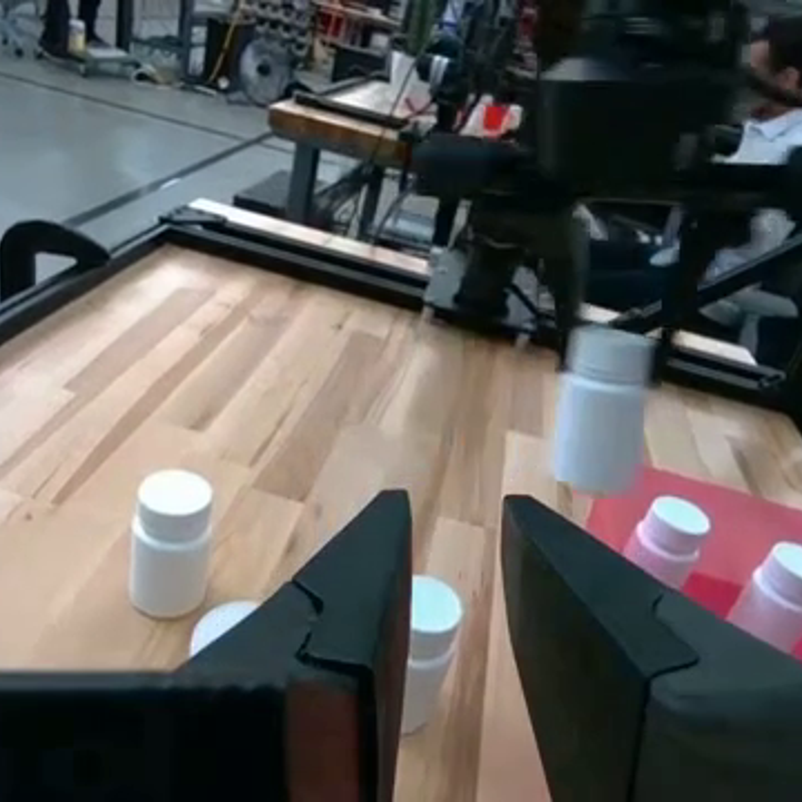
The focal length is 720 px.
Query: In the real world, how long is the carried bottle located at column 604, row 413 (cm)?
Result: 7.6
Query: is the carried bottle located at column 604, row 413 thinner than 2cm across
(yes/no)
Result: No
